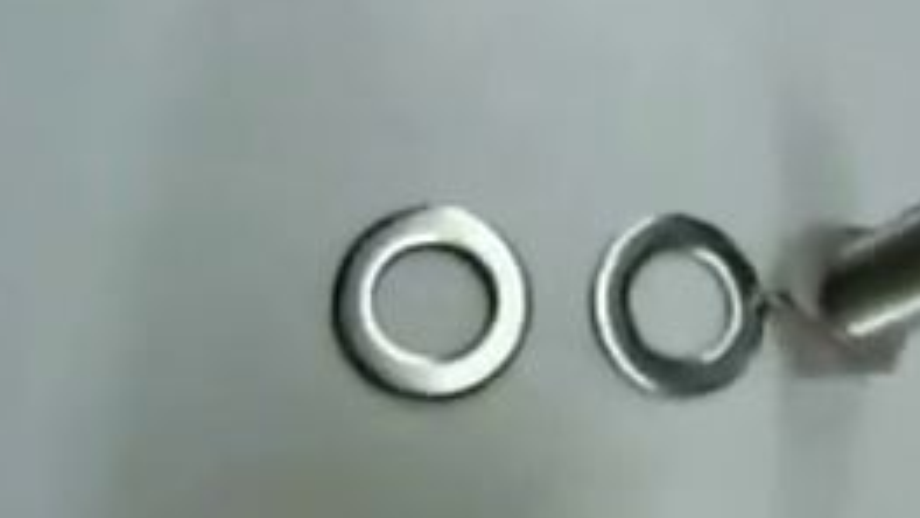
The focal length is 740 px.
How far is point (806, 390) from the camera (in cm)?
12.9
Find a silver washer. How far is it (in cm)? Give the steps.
Pixel: (460, 232)
Edges: (337, 302), (526, 302)
Span in the image = 526 − 337 = 189 px
True span ≈ 3.4 cm
Distance = focal length × true span ÷ span in the image = 740 × 3.4 ÷ 189 = 13.3 cm
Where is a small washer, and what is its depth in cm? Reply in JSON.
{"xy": [676, 232], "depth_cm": 13.8}
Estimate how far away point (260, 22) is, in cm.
15.3
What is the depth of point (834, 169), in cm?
14.2
